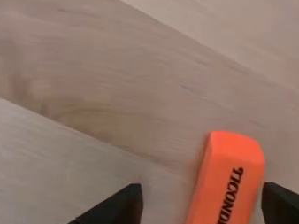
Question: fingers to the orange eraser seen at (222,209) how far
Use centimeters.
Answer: 0.9 centimeters.

